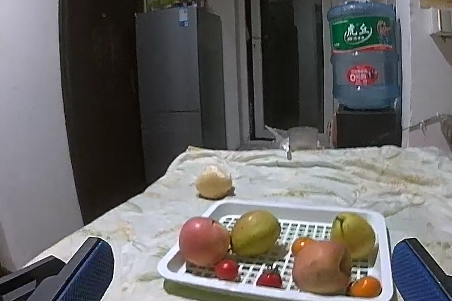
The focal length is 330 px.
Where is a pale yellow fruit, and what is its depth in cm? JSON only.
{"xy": [213, 182], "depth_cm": 72.8}
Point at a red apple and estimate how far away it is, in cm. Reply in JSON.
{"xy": [202, 240], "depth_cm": 44.9}
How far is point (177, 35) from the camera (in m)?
2.19
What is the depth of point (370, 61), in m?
1.06
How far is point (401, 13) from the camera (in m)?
1.04
